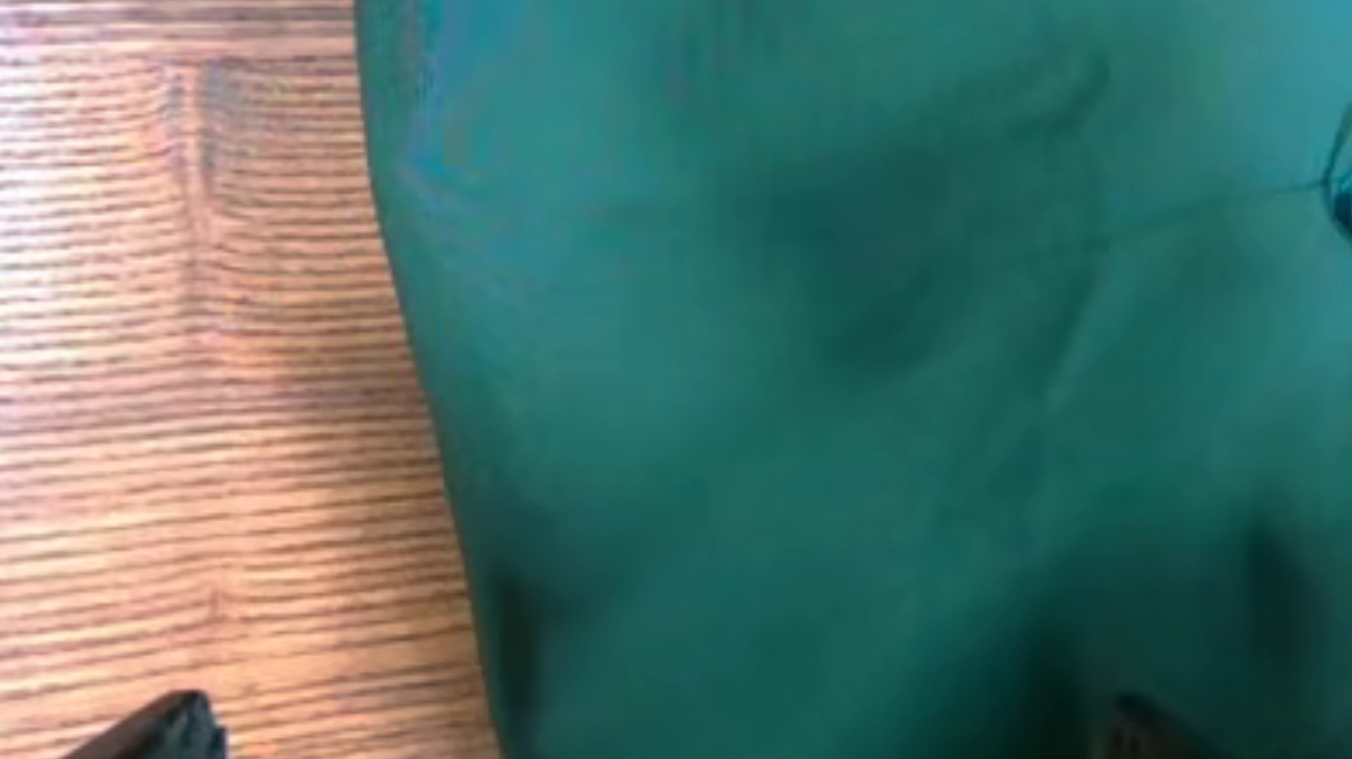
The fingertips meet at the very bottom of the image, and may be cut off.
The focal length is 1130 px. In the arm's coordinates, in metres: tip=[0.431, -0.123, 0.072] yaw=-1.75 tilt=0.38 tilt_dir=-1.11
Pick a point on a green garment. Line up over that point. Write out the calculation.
Green garment: at (885, 19)
Going straight down, the gripper lands at: (496, 454)
Error right in the image ~ 0.061 m
Error up in the image ~ 0.065 m
Image right, in the arm's axes = (cos(yaw), sin(yaw)) = (cos(-1.75), sin(-1.75)) = (-0.178, -0.984)
Image up, in the arm's axes = (-sin(yaw), cos(yaw)) = (0.984, -0.178)
Move = error right * image right + error up * image up = 0.061 * (-0.178, -0.984) + 0.065 * (0.984, -0.178) = (0.053, -0.072) m
New position = tip + move = (0.431, -0.123) + (0.053, -0.072) = (0.484, -0.195) m
Distance to move = sqrt(0.053**2 + (-0.072)**2) = 0.089 m
Lined up before the move (within 0.02 m)? 0.089 >= 0.02, so no
